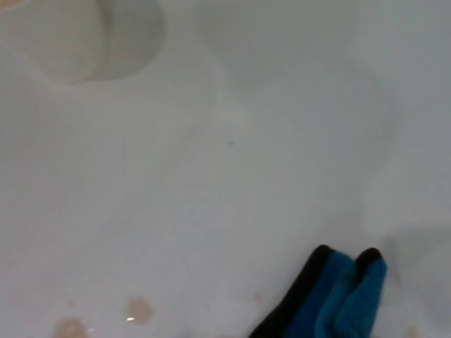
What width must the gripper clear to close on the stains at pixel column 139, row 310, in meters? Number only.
0.014
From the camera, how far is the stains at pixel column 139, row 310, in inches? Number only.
9.1
